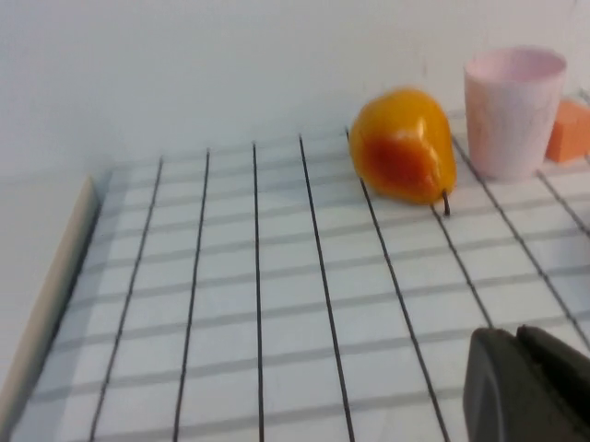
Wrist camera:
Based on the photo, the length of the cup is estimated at 11.3 cm.
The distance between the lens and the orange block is 49.0 cm.
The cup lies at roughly 42.8 cm from the camera.
